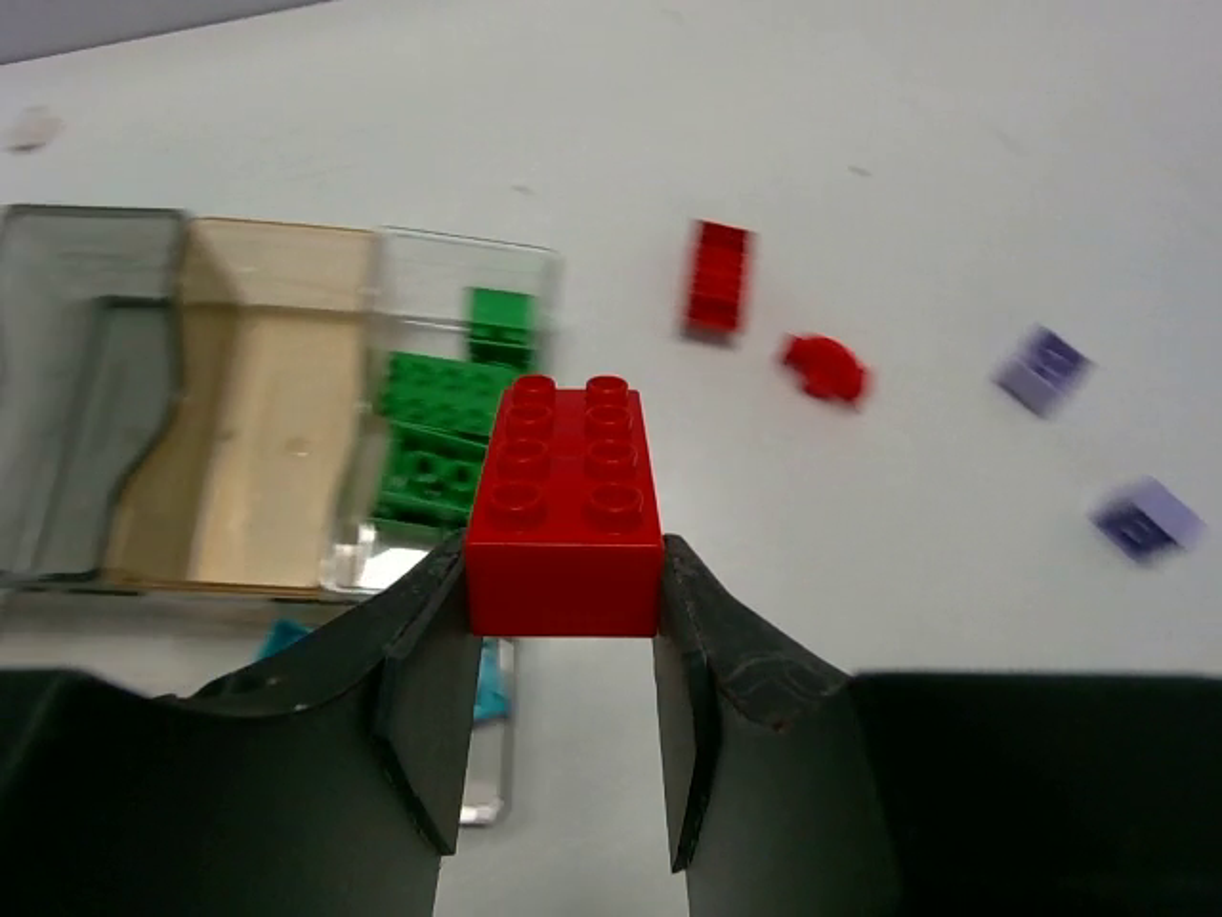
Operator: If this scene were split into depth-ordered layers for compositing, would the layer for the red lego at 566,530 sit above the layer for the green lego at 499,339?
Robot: yes
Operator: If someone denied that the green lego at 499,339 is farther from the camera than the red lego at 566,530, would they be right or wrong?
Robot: wrong
